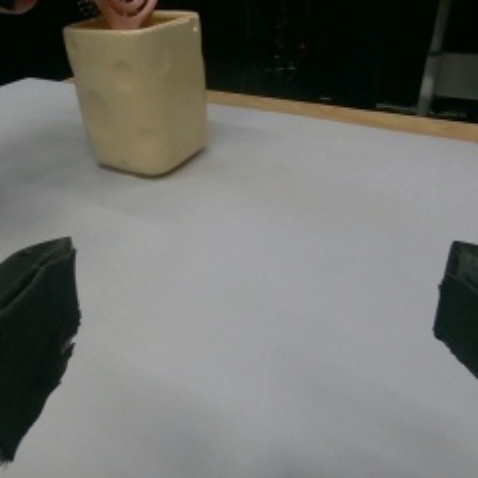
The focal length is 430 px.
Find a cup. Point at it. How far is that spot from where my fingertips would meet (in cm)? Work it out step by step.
Where the fingertips would meet: pixel (246, 263), depth ≈ 11.2 cm
Cup: pixel (138, 66), depth ≈ 29.4 cm
Forward = object depth - fingertip depth = 29.4 - 11.2 = 18.2 cm
Right of the fingertips ≈ -5.9 cm
Down from the fingertips ≈ -12.3 cm
Distance = √(forward² + right² + down²) = √(18.2² + (-5.9)² + (-12.3)²) = 22.7 cm
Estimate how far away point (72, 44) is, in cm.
31.0
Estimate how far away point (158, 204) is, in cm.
31.7
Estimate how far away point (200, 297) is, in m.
0.23
